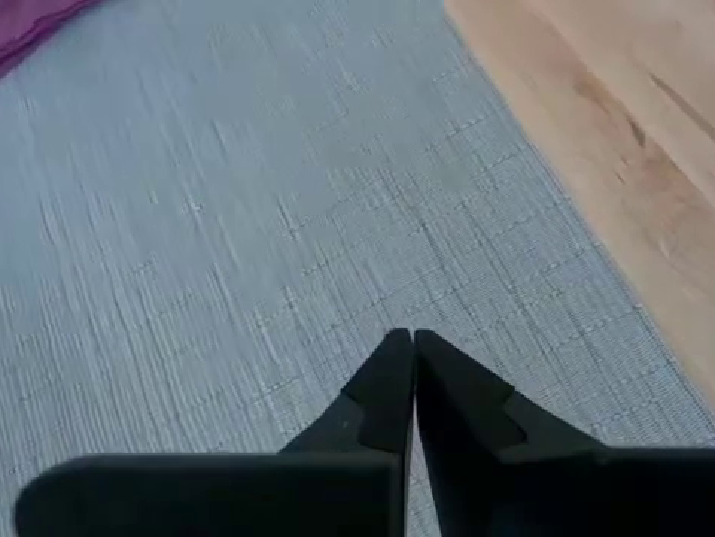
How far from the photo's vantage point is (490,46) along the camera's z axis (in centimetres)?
23.6

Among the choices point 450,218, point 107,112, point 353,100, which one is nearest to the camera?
point 450,218

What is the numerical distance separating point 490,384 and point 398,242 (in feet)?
0.523

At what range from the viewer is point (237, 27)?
289mm

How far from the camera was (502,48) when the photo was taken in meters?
0.234

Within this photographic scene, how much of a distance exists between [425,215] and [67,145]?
0.792 ft

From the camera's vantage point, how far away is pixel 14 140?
33.3 cm

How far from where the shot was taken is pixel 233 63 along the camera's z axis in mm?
285

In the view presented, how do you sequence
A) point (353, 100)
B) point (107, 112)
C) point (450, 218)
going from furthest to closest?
point (107, 112) > point (353, 100) > point (450, 218)

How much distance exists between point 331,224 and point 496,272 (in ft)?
0.278

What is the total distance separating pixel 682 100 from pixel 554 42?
0.205ft

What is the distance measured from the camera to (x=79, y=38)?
0.330 metres

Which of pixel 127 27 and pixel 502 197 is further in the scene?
pixel 127 27

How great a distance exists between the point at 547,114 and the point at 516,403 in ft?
0.618

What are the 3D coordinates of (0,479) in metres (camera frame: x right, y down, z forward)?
(-0.208, 0.123, 0.284)

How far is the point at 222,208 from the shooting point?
0.881 ft

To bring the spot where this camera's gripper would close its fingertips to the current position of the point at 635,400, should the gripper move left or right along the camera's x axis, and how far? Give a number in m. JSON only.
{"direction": "right", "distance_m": 0.098}

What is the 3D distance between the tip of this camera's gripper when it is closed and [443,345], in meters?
0.015

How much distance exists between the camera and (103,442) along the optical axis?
0.874 feet

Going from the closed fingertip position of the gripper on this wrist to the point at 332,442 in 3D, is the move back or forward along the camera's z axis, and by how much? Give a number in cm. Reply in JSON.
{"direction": "back", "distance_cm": 5.0}

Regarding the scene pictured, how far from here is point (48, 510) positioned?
0.119ft

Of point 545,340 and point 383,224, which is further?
point 383,224

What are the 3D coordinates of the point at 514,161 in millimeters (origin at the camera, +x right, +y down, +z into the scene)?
(73, -49, 223)

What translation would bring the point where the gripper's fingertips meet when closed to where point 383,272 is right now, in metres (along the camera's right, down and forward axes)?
(0.000, -0.017, 0.124)

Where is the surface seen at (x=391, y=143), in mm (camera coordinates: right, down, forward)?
(17, -63, 244)

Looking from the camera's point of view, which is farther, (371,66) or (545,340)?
(371,66)

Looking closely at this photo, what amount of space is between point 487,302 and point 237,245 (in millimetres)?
134
